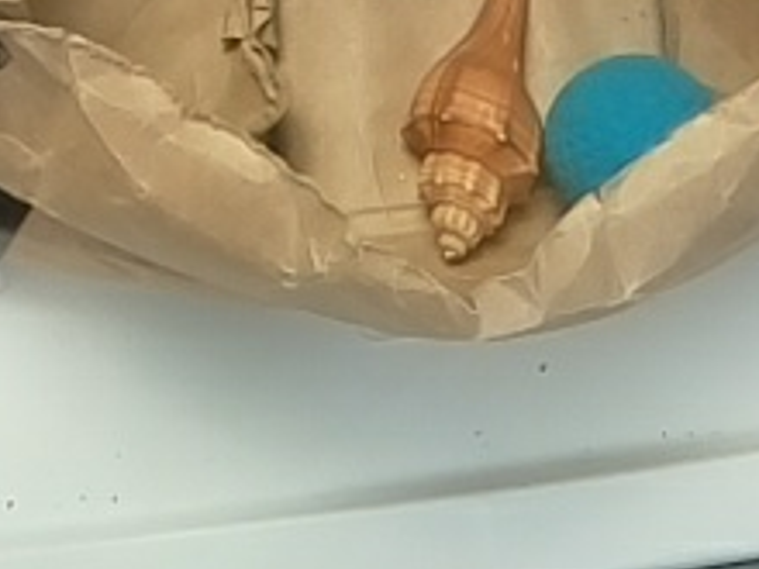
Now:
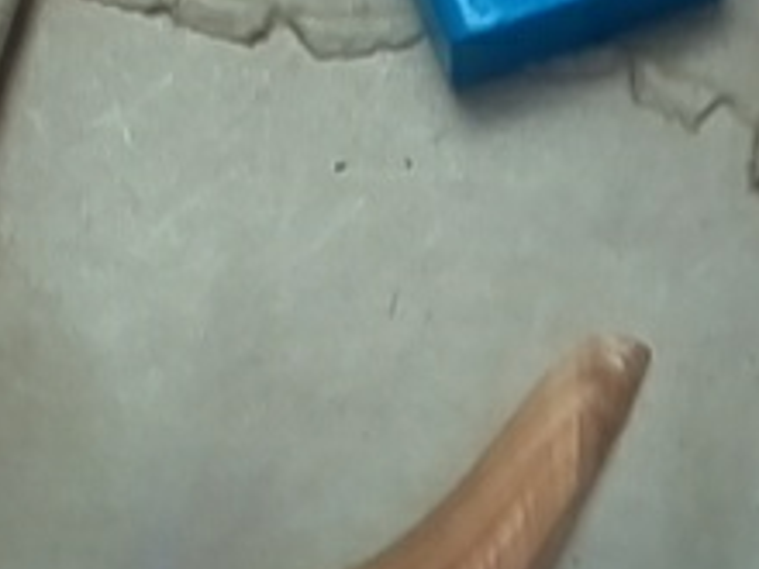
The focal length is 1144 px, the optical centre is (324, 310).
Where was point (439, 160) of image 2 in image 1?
out of view
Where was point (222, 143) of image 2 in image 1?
out of view
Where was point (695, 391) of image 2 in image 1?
out of view
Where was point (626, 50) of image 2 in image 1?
out of view
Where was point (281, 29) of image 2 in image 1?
out of view
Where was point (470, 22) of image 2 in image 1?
out of view
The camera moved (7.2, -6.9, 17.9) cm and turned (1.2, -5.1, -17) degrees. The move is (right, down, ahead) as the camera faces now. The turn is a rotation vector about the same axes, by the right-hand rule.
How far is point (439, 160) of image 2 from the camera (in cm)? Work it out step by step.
Match in image 1: out of view, so can't triangulate
Depth ≈ 11.2 cm
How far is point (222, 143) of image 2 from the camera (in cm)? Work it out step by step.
Match in image 1: out of view, so can't triangulate
Depth ≈ 11.4 cm
